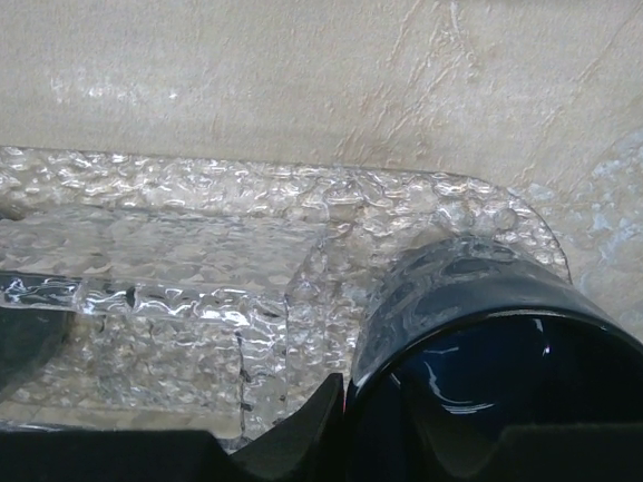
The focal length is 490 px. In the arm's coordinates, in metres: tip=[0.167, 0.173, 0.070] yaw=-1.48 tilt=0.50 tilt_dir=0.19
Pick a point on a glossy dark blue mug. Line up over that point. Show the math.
Glossy dark blue mug: at (479, 279)
Where the gripper would land: (381, 311)
Offset right in the picture: about 0.030 m
Offset up in the picture: about 0.032 m
Picture right, in the arm's axes = (cos(yaw), sin(yaw)) = (cos(-1.48), sin(-1.48)) = (0.091, -0.996)
Picture up, in the arm's axes = (-sin(yaw), cos(yaw)) = (0.996, 0.091)
Move = offset right * picture right + offset up * picture up = 0.030 * (0.091, -0.996) + 0.032 * (0.996, 0.091) = (0.035, -0.027) m
Target = tip + move = (0.167, 0.173) + (0.035, -0.027) = (0.202, 0.146) m
Distance to move = sqrt(0.035^2 + (-0.027)^2) = 0.044 m
Lined up to begin with (within 0.02 m)? 0.044 >= 0.02, so no
